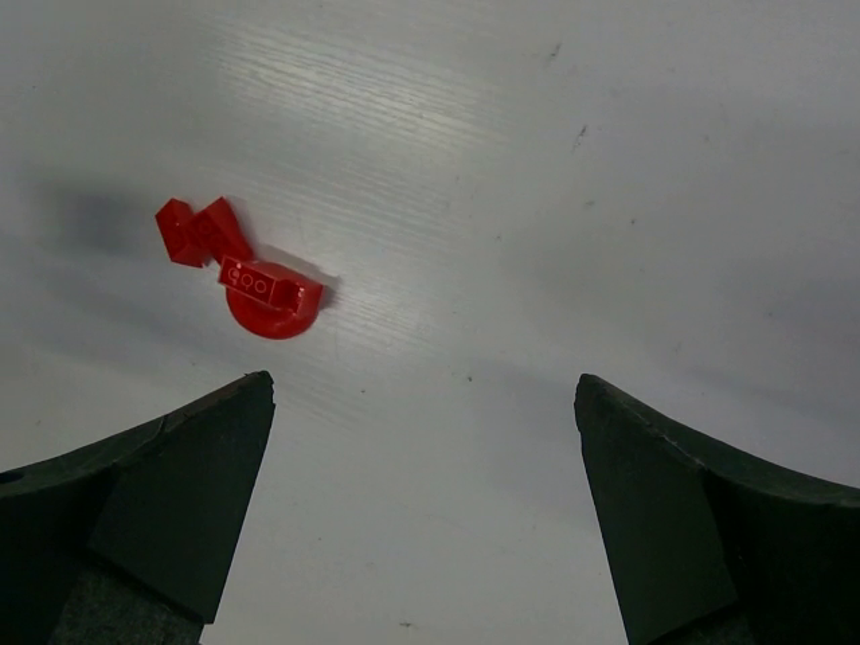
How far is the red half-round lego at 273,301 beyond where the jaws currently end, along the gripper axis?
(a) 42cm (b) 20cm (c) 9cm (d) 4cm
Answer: c
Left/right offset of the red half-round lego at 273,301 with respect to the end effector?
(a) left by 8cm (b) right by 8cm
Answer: a
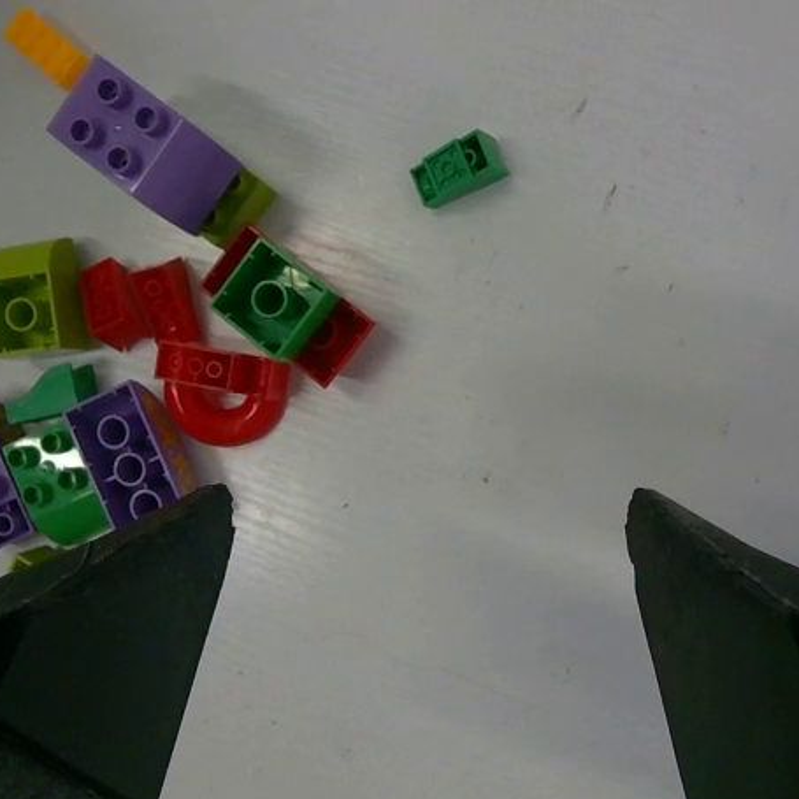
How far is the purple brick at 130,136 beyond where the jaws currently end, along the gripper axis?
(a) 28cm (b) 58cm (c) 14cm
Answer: c
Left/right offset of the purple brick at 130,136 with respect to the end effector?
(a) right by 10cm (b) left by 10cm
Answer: b
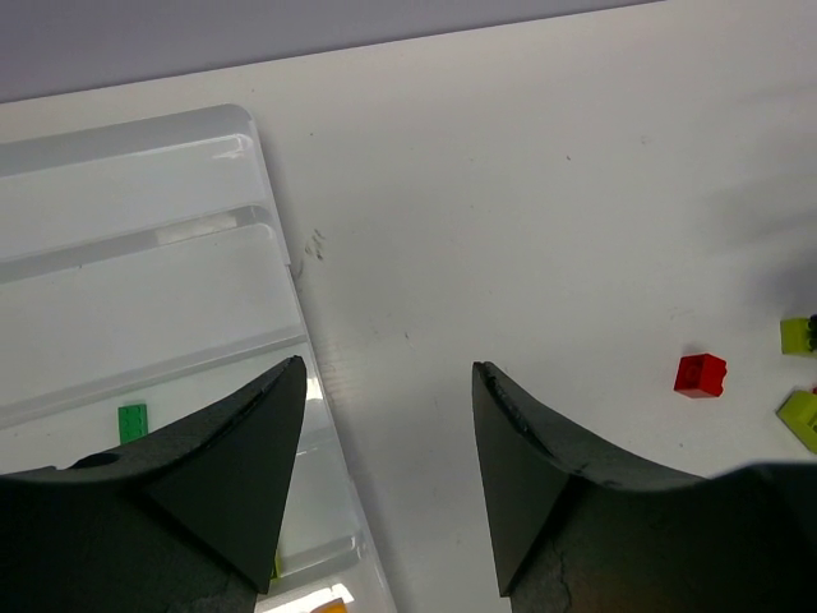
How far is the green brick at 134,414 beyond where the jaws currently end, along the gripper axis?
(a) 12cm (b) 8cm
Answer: b
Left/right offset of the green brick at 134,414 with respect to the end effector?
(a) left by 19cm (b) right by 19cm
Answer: a
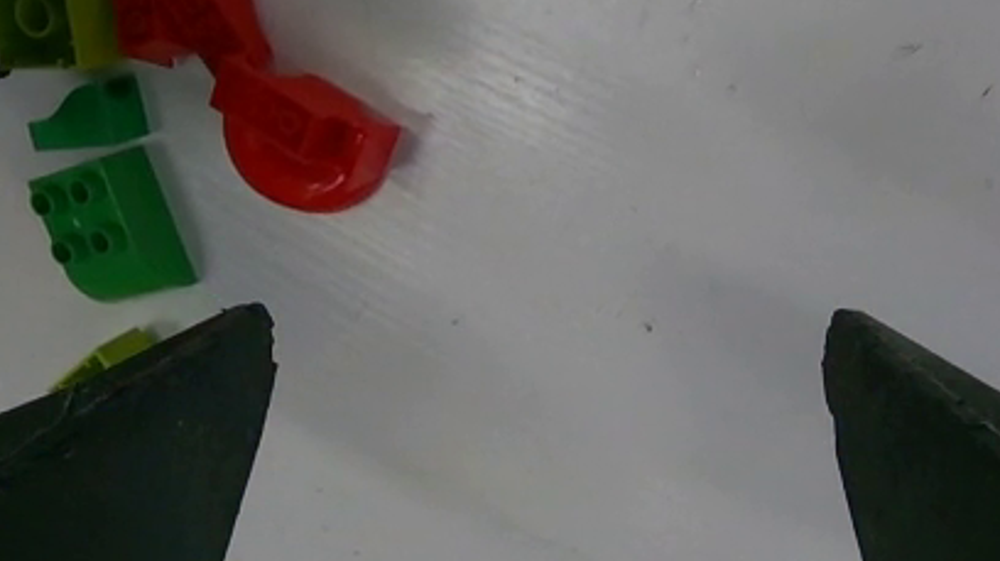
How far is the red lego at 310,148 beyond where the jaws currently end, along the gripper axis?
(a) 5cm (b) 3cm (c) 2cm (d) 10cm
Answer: d
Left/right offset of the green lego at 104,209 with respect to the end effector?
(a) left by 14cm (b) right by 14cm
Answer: a
